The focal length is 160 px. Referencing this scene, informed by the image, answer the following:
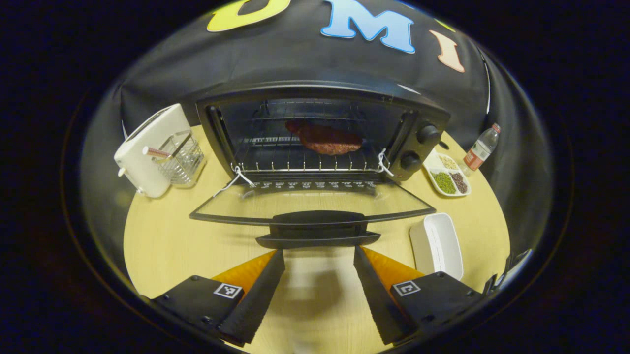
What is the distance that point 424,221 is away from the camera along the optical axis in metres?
0.193

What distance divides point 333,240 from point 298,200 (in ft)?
0.423

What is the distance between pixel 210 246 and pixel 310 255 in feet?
0.527

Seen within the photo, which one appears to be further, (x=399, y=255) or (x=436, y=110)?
(x=399, y=255)

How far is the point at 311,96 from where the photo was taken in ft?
0.505

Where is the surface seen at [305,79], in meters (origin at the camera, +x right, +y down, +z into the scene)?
(-0.013, -0.139, 0.155)

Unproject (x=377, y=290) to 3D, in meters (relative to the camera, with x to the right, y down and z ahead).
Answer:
(0.039, 0.080, 0.071)

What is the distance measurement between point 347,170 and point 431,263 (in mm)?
229

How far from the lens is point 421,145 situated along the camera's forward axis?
20.8 centimetres

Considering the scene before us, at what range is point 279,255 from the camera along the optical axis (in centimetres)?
12.9

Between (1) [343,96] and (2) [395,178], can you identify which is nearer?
(1) [343,96]

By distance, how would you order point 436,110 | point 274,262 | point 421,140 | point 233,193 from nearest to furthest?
point 274,262 → point 436,110 → point 421,140 → point 233,193

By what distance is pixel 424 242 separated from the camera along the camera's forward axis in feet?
0.589

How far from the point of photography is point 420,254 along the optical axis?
0.180 meters

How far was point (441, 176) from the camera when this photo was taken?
0.987 ft

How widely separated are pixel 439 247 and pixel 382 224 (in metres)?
0.135

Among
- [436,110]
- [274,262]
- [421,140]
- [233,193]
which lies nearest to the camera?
[274,262]

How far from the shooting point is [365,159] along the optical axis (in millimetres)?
271

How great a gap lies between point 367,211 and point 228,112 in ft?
0.912

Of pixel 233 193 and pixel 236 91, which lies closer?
pixel 236 91

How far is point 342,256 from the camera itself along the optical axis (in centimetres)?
19.7

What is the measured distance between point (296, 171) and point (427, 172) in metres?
0.305

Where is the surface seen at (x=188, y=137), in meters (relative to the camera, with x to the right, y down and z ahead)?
(-0.277, -0.105, 0.246)
